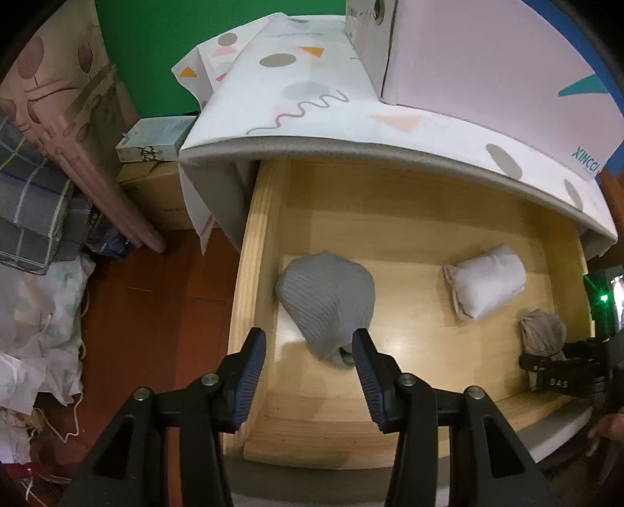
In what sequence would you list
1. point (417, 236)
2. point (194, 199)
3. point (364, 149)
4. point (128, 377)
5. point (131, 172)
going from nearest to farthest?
point (364, 149) < point (194, 199) < point (417, 236) < point (131, 172) < point (128, 377)

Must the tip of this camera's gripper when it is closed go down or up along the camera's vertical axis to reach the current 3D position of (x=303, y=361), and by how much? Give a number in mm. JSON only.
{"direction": "down", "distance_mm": 50}

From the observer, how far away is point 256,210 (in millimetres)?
177

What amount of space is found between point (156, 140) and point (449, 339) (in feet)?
2.087

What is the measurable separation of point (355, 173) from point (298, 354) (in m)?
0.219

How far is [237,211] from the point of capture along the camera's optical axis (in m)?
0.191

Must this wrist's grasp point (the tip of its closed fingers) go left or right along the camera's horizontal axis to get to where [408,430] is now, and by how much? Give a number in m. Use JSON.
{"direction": "right", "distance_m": 0.028}

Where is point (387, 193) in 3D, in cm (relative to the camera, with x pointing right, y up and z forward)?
(9.6, 9.0, 26.9)

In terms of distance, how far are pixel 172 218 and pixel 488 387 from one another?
735 millimetres

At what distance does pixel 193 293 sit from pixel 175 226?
207mm

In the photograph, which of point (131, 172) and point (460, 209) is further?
point (131, 172)

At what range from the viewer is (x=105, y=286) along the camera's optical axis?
1.910ft

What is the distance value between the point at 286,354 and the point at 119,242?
26.85 inches

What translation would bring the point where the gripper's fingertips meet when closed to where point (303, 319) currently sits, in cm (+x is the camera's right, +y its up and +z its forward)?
(-0.3, -0.6, 5.8)

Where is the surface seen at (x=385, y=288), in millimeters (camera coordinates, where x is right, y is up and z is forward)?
(78, -21, 231)

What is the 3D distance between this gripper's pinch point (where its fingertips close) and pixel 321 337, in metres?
0.060

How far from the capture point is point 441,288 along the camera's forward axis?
229mm

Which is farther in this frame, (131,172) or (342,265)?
(131,172)

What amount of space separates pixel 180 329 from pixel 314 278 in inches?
19.83

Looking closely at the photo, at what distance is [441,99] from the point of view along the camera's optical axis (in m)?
0.112

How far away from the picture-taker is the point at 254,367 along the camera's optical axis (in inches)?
3.72

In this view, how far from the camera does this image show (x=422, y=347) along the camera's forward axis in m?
0.209

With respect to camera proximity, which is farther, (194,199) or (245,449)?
(194,199)

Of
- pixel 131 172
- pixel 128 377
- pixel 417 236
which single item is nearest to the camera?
pixel 417 236

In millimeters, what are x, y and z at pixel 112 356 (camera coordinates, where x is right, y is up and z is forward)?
(-585, -264, 505)

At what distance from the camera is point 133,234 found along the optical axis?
527 mm

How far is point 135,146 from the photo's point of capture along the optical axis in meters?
0.391
